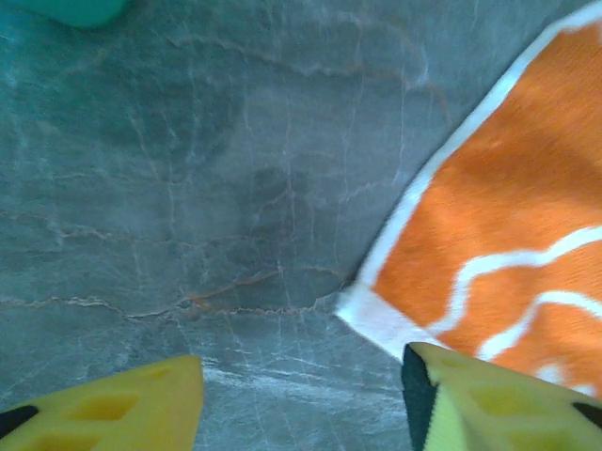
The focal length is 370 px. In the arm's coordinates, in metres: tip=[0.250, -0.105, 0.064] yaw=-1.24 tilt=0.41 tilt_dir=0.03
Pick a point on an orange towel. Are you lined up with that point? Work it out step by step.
Orange towel: pixel (483, 263)
Spot straight below the gripper: (285, 305)
Gap right in the image ~ 0.080 m
Gap up in the image ~ 0.015 m
Image right, in the arm's axes = (cos(yaw), sin(yaw)) = (cos(-1.24), sin(-1.24)) = (0.325, -0.946)
Image up, in the arm's axes = (-sin(yaw), cos(yaw)) = (0.946, 0.325)
Move = gap right * image right + gap up * image up = 0.080 * (0.325, -0.946) + 0.015 * (0.946, 0.325) = (0.040, -0.071) m
Target = tip + move = (0.250, -0.105) + (0.040, -0.071) = (0.290, -0.176) m
Length of the move = sqrt(0.040**2 + (-0.071)**2) = 0.081 m
Lined up (within 0.02 m)? 0.081 >= 0.02, so no
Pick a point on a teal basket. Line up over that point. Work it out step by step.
Teal basket: pixel (73, 14)
Spot straight below the gripper: (285, 305)
Gap right in the image ~ -0.065 m
Gap up in the image ~ 0.101 m
Image right, in the arm's axes = (cos(yaw), sin(yaw)) = (cos(-1.24), sin(-1.24)) = (0.325, -0.946)
Image up, in the arm's axes = (-sin(yaw), cos(yaw)) = (0.946, 0.325)
Move = gap right * image right + gap up * image up = -0.065 * (0.325, -0.946) + 0.101 * (0.946, 0.325) = (0.074, 0.094) m
Target = tip + move = (0.250, -0.105) + (0.074, 0.094) = (0.324, -0.011) m
Length of the move = sqrt(0.074**2 + 0.094**2) = 0.120 m
Lined up before moving (within 0.02 m)? 0.120 >= 0.02, so no
